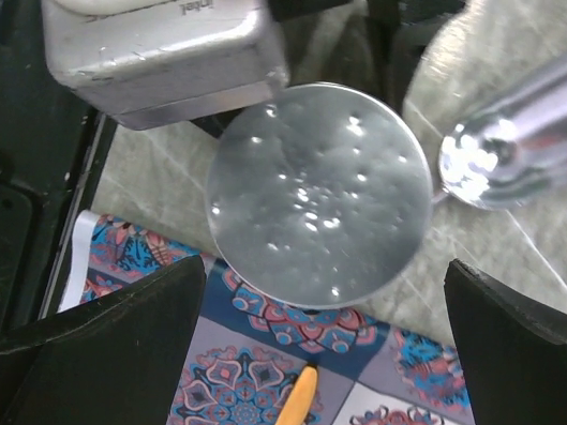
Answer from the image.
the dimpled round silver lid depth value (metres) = 0.15
